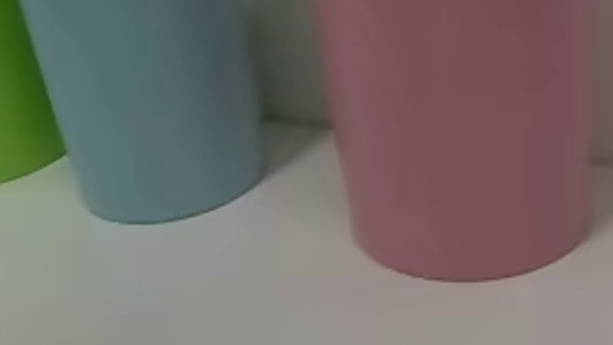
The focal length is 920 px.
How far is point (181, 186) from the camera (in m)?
0.65
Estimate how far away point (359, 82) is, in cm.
50.1
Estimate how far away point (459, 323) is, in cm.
49.4
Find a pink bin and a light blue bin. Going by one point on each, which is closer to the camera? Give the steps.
Pink bin: pixel (452, 19), depth ≈ 45.6 cm
Light blue bin: pixel (135, 28), depth ≈ 59.3 cm
Compare the depths: 45.6 < 59.3
Closer: pink bin
